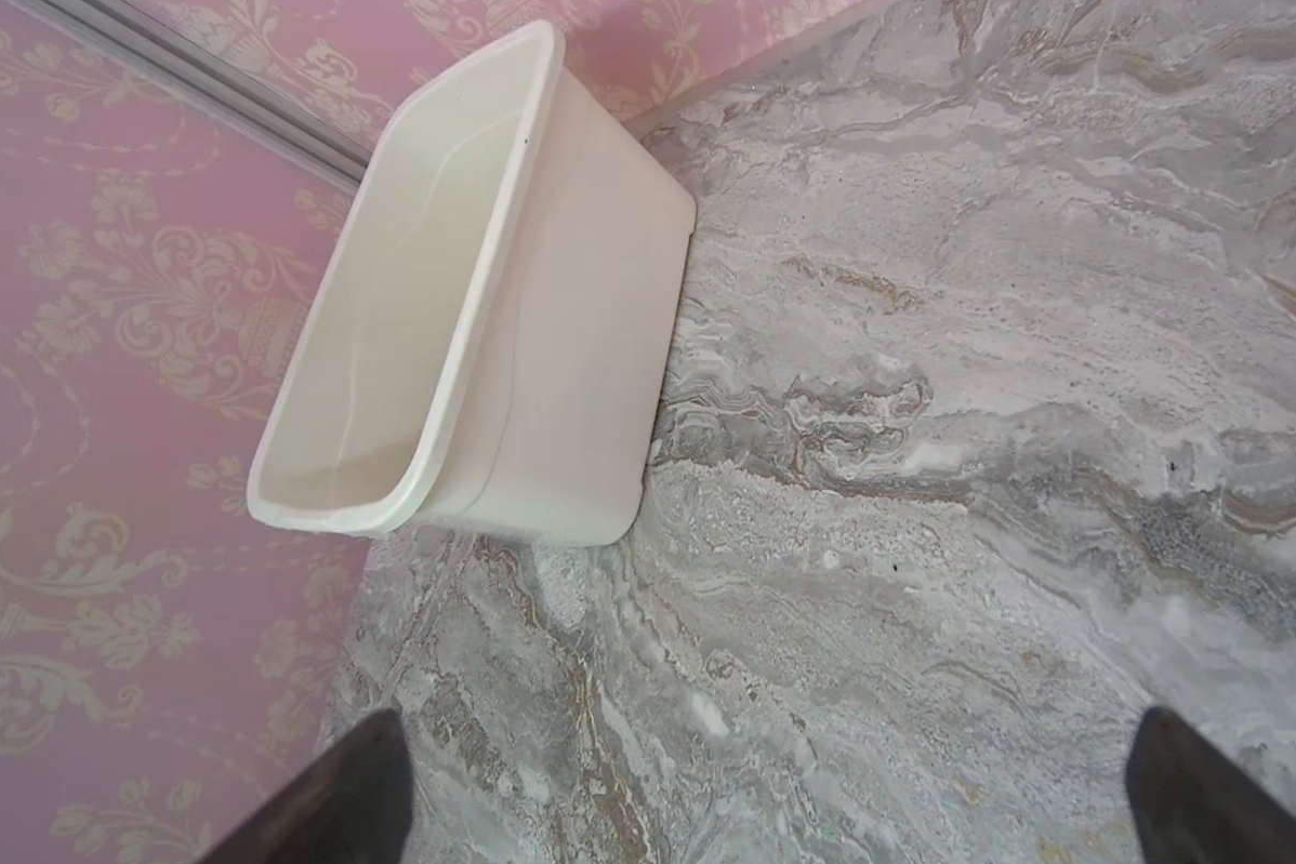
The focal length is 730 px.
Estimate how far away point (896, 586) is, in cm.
39.4
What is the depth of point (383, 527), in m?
0.386
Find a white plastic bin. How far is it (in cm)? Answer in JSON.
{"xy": [466, 402], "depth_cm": 40.8}
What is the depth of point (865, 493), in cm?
42.6
